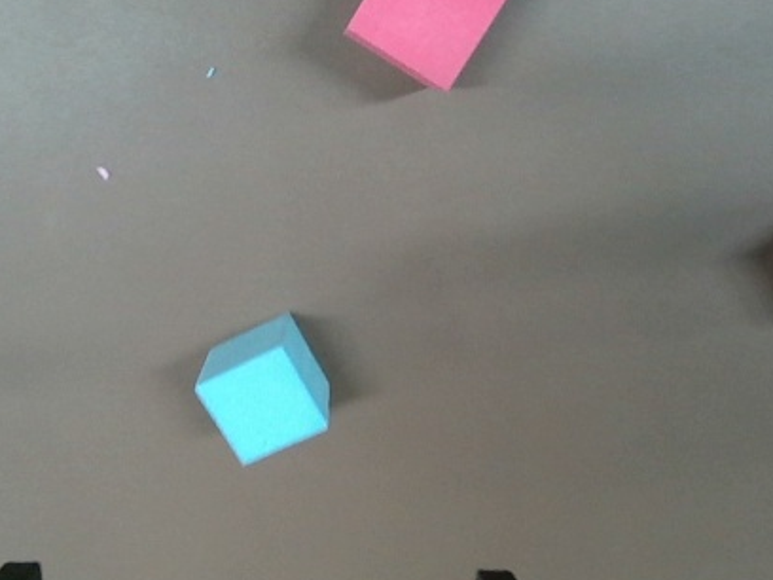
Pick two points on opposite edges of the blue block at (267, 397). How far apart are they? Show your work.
Actual span ≈ 7.6 cm
Endpoints: (237, 337), (290, 444)
Span in the image = √((290 - 237)² + (444 - 337)²) = 119 px
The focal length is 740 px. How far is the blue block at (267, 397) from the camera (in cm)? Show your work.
Distance from the camera = focal length · actual span / span in the image = 740 · 7.6 / 119 = 47.3 cm
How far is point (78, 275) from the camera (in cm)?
47.6
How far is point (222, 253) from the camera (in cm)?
46.9
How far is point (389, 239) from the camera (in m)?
0.464
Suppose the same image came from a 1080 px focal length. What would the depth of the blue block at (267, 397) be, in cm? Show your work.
Distance from the camera = focal length · actual span / span in the image = 1080 · 7.6 / 119 = 69.0 cm
